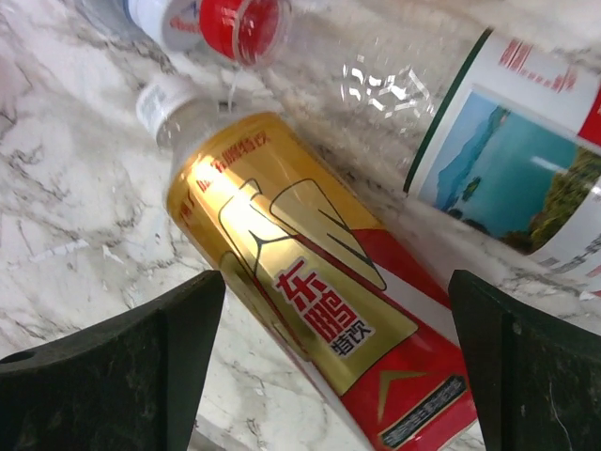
- Quick one: tapping the bottle at (342, 296) to move it farther from the red cap at (239, 23). left or right side, as seen in the image?
- Left.
- From the camera's angle, does the bottle at (342, 296) head right if it's pushed away from the red cap at (239, 23)?
- Yes.
- If you read the image row by row starting at the bottom edge, which of the red cap at (239, 23) or the bottle at (342, 296) comes up first?
- The bottle.
